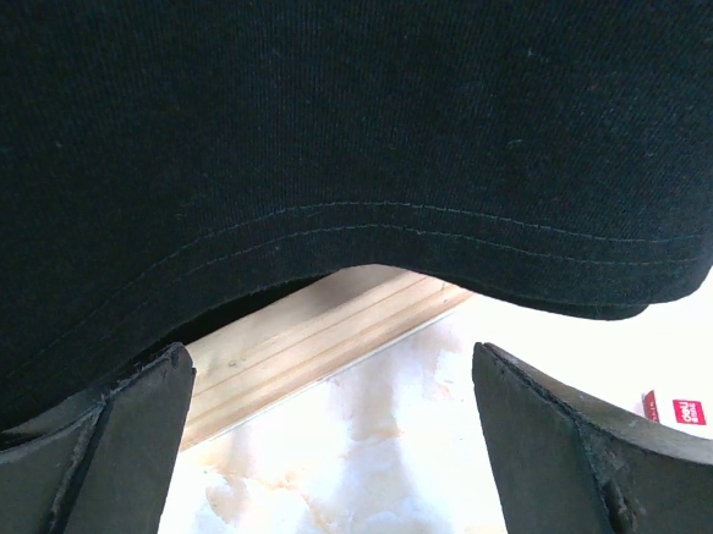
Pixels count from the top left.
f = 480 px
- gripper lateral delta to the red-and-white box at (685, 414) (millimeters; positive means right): +141
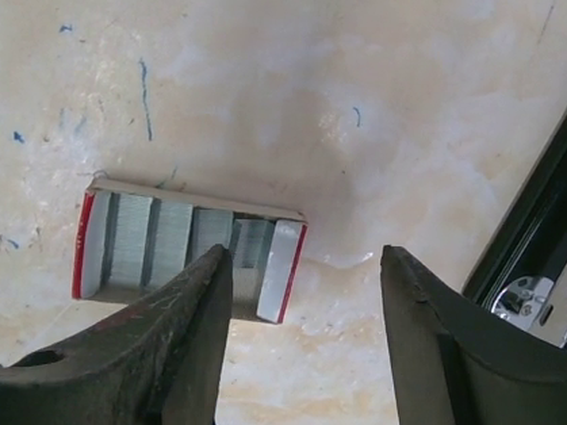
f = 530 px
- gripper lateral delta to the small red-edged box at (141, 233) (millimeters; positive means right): -55
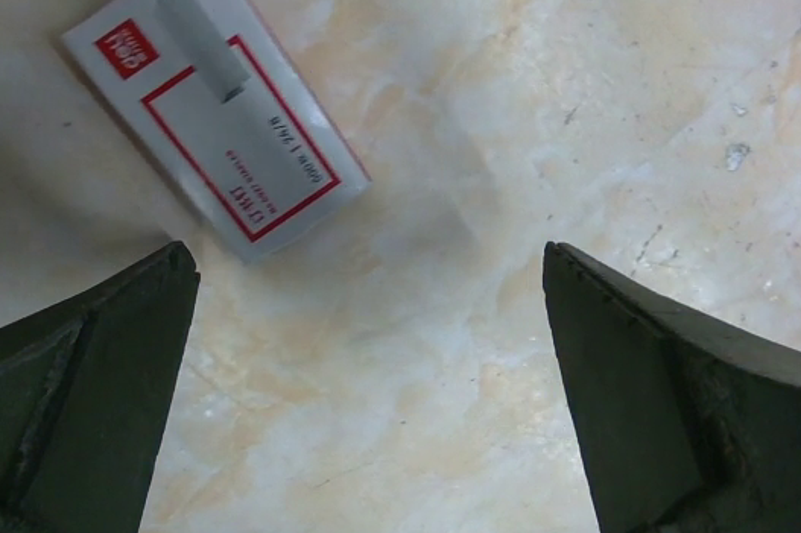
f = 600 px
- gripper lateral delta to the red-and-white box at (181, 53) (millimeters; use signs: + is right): -42
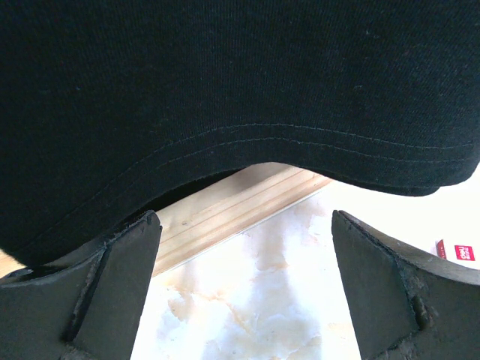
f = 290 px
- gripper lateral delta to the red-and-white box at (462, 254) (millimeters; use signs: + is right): +142
